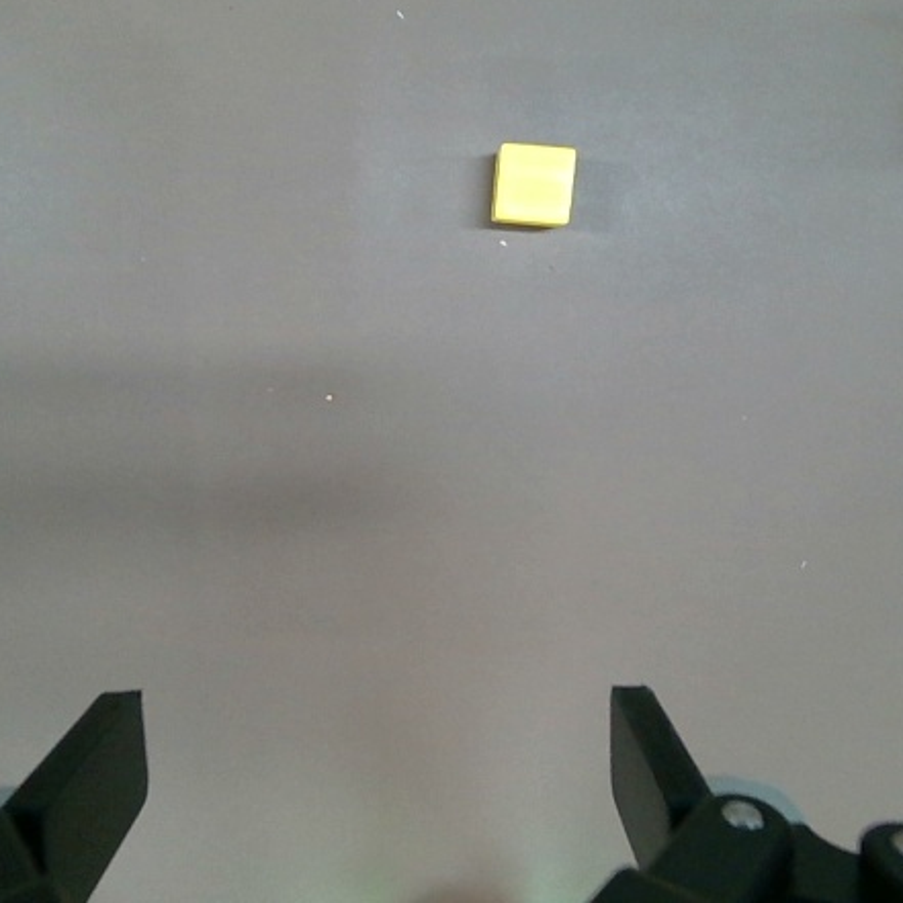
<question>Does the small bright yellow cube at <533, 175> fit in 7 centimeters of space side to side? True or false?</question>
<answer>True.</answer>
